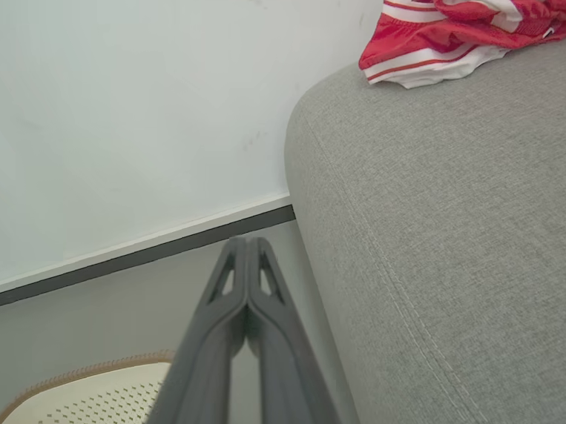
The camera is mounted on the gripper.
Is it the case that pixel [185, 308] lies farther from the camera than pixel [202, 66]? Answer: Yes
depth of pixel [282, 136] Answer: 68.7 centimeters
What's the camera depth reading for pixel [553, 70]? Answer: 29.2 centimeters
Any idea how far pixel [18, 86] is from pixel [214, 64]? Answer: 32.7 centimeters
